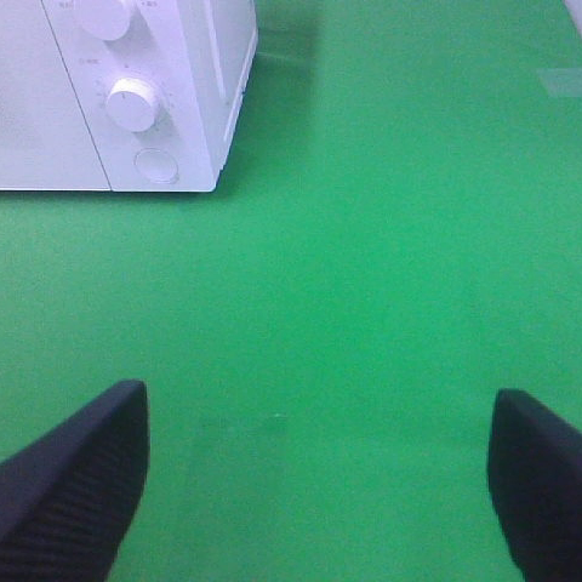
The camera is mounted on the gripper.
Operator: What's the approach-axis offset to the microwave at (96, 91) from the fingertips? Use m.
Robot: 0.370 m.
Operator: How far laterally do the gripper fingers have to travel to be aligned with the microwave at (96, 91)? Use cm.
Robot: 16.1 cm left.
